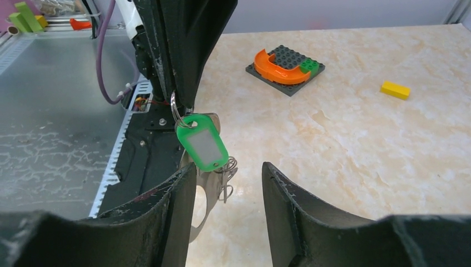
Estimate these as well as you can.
Before I do anything, I need to know how wide the green-headed tag at (203,142) is. Report lengths in centimetres.
approximately 2.1 cm
What is the depth value of the green-headed tag at (203,142) (centimetres)?
approximately 14.3 cm
Can you estimate how far the green-headed tag at (203,142) is from the orange arch at (283,72) (centimetres)?
approximately 40.0 cm
From this vantage point, how far off is the orange arch at (283,72) (centimetres)?
approximately 50.0 cm
